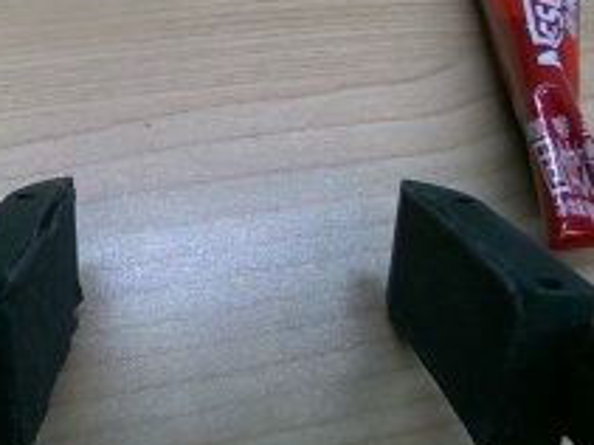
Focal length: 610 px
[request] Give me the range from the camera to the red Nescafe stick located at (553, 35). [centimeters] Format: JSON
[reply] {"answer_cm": 13.1}
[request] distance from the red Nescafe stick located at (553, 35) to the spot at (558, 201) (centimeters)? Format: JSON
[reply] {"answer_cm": 4.7}
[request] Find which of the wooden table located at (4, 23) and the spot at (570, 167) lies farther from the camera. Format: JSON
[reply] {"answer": "wooden table located at (4, 23)"}
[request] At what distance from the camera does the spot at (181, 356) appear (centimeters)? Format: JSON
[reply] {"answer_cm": 10.3}
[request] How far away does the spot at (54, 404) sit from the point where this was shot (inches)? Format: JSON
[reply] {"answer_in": 3.8}
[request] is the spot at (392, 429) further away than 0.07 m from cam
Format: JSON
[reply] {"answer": true}
